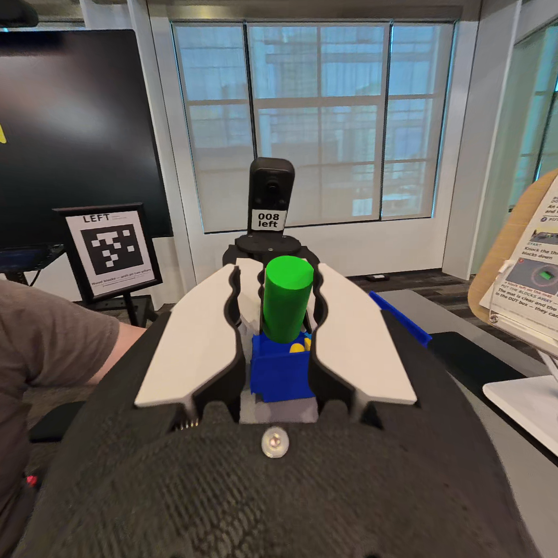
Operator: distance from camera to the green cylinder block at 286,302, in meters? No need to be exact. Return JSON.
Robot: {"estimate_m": 0.14}
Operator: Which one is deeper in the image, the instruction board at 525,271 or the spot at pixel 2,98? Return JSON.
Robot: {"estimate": "spot at pixel 2,98"}
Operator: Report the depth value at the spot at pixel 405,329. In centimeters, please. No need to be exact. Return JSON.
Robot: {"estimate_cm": 8}
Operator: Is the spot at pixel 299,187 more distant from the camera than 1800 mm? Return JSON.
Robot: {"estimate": true}
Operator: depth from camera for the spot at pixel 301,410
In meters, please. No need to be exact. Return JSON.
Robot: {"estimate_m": 0.38}
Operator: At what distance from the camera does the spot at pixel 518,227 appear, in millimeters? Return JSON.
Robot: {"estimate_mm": 352}
